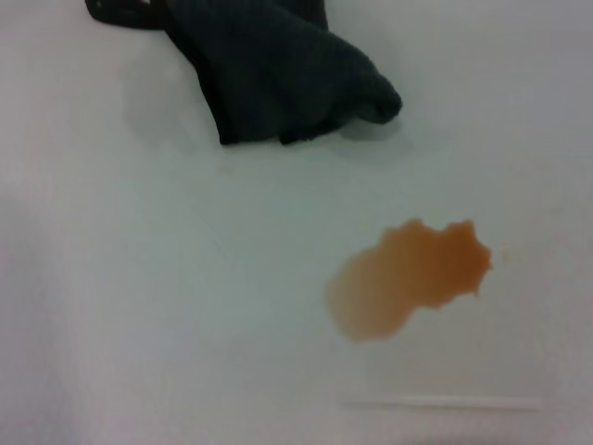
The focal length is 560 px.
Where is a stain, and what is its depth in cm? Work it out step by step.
Position in the image: (421, 266)
Opposite edges: (386, 231), (422, 306)
Span in pixels = √((422 − 386)² + (306 − 231)²) = 83 px
Actual span ≈ 3.9 cm
Depth = focal length × actual span / span in pixels = 560 × 3.9 / 83 = 26.3 cm
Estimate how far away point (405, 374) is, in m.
0.24
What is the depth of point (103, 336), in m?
0.23
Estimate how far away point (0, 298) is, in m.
0.23
